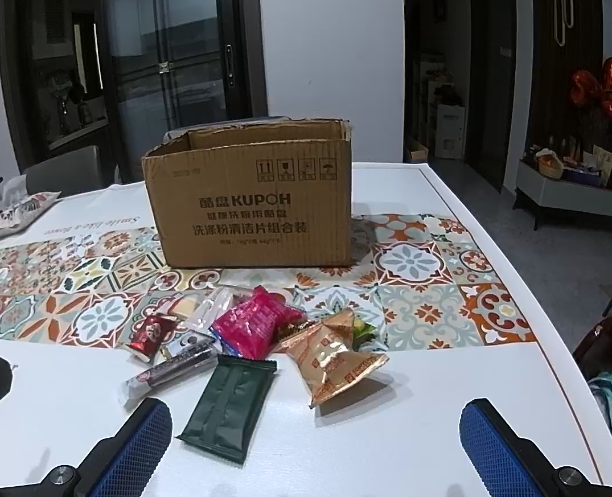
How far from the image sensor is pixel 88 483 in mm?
56

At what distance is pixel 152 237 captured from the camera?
529mm

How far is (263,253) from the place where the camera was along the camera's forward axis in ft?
1.326

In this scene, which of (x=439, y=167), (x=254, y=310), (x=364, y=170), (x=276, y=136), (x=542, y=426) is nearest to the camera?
(x=542, y=426)

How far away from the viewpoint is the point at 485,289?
35.5 centimetres

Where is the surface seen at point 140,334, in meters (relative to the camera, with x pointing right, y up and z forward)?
(-0.157, -0.077, 0.300)

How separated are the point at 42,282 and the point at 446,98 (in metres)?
3.748

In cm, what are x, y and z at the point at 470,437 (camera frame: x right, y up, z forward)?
(5.3, -5.9, 9.2)

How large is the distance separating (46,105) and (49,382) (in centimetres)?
305.2

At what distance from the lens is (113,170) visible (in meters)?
2.497

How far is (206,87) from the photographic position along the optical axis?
1499mm

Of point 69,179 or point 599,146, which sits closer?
point 69,179

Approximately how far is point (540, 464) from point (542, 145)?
2717mm

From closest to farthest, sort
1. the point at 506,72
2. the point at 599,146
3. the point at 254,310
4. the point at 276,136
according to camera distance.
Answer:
the point at 254,310 < the point at 276,136 < the point at 599,146 < the point at 506,72

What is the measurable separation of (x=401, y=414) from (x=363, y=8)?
149.7 cm

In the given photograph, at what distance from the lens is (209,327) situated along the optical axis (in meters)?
0.303

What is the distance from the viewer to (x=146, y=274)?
430 mm

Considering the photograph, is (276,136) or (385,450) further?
(276,136)

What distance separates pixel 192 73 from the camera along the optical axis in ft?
4.801

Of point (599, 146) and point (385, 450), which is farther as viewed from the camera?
point (599, 146)

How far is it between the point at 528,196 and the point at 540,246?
0.457 m

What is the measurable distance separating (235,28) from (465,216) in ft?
4.503

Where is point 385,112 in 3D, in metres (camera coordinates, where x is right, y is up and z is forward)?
(0.338, 0.600, 1.425)
